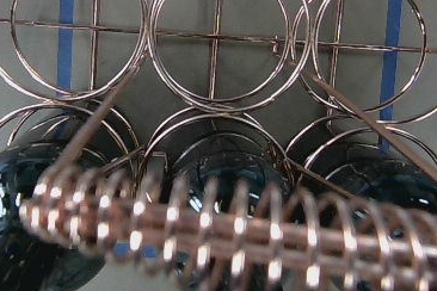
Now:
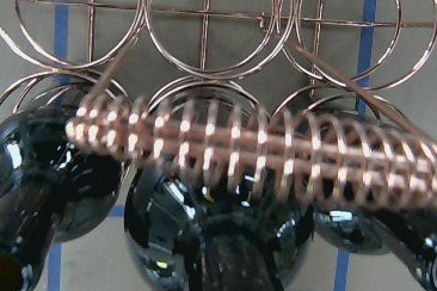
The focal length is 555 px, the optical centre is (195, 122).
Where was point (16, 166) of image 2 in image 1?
[0, 215]
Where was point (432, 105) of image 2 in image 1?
out of view
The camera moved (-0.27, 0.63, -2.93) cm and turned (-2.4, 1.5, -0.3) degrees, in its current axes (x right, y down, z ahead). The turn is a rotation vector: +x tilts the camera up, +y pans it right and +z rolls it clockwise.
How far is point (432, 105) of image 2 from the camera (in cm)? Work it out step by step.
Same point in image 1: out of view, so can't triangulate
Depth ≈ 44.8 cm
